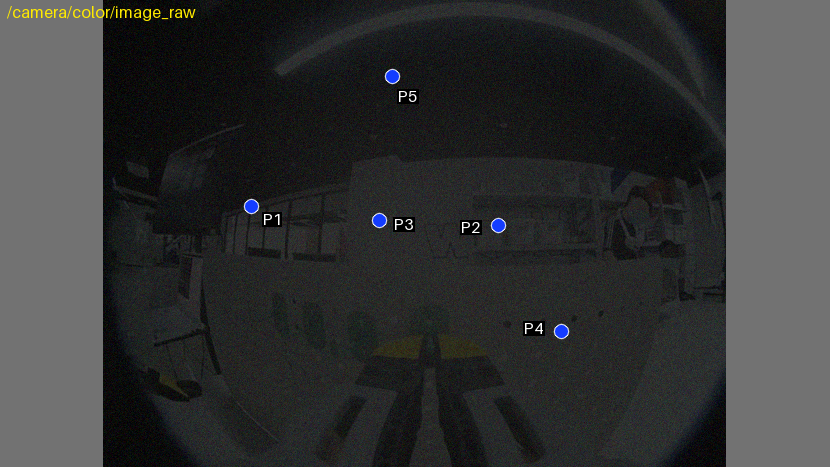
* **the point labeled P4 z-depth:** 0.11 meters.
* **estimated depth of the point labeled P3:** 2.69 meters.
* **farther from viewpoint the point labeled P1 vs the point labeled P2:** The point labeled P1.
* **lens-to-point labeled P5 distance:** 1.62 meters.
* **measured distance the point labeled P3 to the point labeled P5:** 1.81 meters.
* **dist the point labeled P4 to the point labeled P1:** 6.46 meters.
